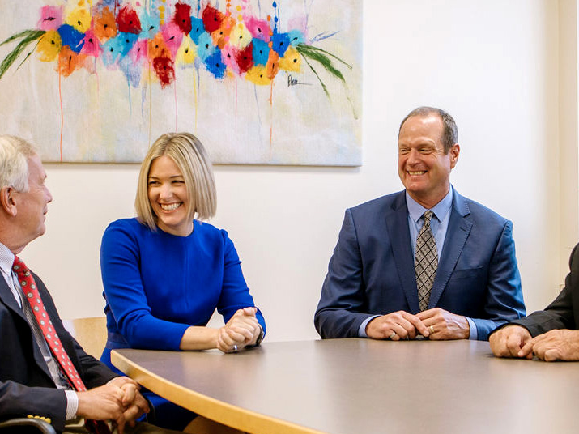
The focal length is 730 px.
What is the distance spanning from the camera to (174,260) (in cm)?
257

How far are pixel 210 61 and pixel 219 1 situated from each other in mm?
290

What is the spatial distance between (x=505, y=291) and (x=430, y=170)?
0.56 m

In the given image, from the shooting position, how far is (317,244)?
368cm

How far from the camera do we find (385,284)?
111 inches

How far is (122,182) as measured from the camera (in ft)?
11.1

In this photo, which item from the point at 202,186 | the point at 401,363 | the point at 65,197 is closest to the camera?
the point at 401,363

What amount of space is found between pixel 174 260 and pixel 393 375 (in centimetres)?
107

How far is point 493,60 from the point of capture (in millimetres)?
3949

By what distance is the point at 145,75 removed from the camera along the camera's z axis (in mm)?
3384

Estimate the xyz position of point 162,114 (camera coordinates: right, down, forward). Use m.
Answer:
(-0.59, -0.47, 3.40)

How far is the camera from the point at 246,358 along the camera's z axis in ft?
6.89

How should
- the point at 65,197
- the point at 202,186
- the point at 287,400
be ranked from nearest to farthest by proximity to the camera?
the point at 287,400 → the point at 202,186 → the point at 65,197

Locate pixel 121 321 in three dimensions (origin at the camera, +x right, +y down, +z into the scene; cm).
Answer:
(-54, 34, 237)

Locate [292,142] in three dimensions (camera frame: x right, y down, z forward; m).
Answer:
(0.02, -0.36, 3.58)

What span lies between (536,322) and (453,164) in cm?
102

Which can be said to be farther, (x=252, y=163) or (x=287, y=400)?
(x=252, y=163)

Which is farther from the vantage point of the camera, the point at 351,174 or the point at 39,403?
the point at 351,174

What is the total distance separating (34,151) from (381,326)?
122 cm

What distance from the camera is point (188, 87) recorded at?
3.44 meters

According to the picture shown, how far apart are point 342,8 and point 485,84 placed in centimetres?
91

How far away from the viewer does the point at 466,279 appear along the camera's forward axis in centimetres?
279

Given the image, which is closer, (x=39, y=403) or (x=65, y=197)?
(x=39, y=403)
